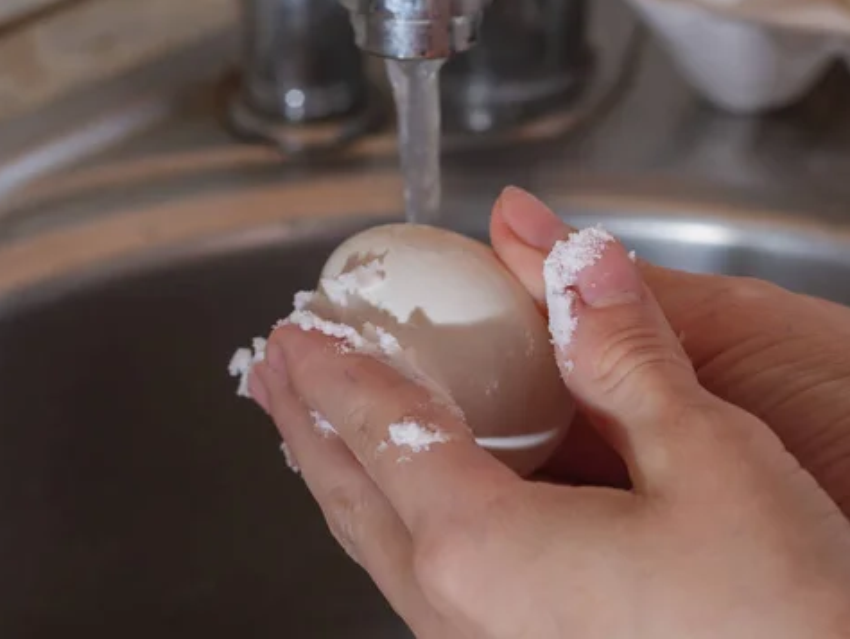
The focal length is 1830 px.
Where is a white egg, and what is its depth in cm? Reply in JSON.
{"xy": [456, 331], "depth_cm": 32.8}
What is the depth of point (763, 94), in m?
0.466
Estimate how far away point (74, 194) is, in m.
0.437
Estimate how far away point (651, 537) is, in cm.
27.2
